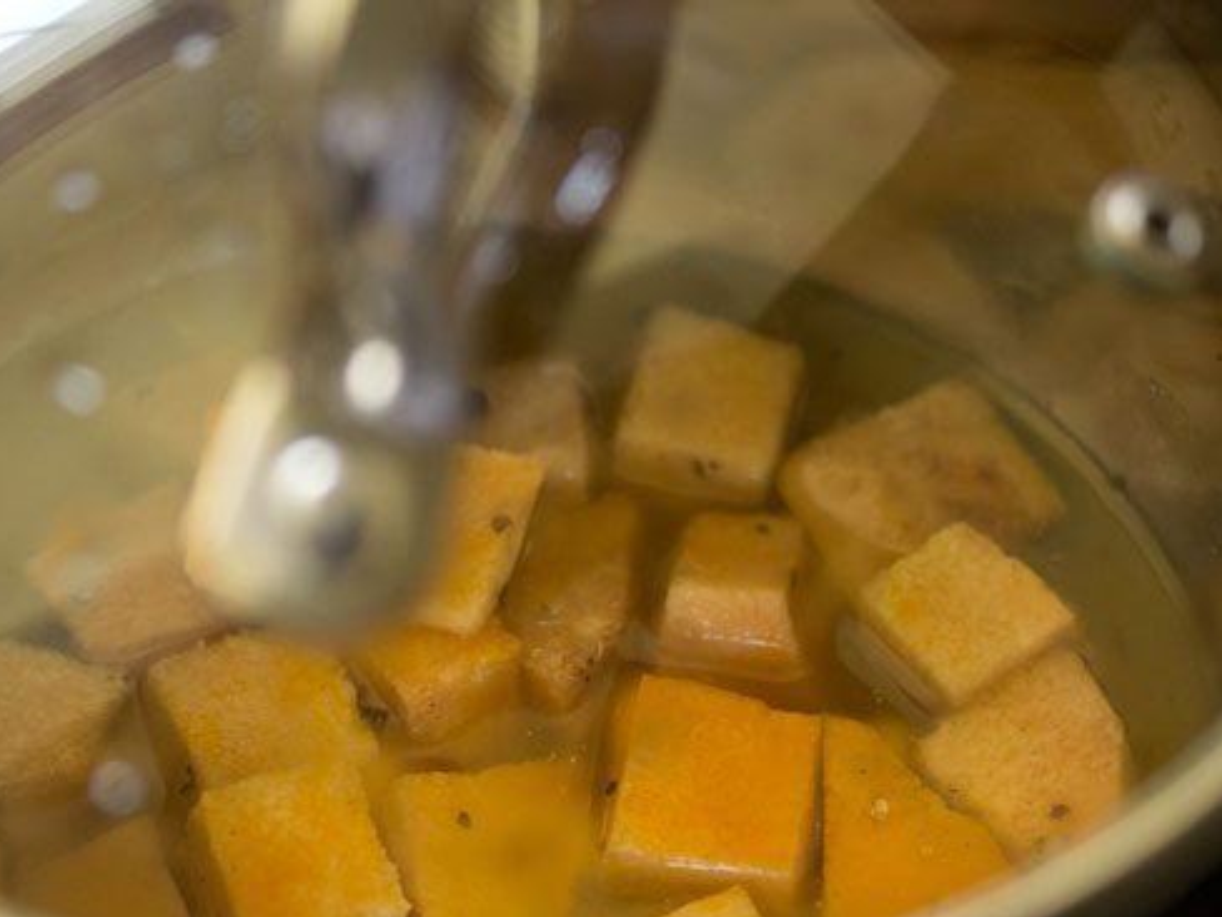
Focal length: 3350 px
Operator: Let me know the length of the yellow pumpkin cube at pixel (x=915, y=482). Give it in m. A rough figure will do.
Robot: 0.03 meters
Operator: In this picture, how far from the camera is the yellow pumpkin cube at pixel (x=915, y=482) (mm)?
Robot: 445 millimeters
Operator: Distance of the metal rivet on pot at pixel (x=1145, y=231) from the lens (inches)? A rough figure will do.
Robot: 17 inches
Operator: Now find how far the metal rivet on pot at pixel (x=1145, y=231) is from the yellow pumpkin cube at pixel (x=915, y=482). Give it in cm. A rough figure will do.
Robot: 5 centimeters
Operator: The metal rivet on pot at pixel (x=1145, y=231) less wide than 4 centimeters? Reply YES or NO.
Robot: YES
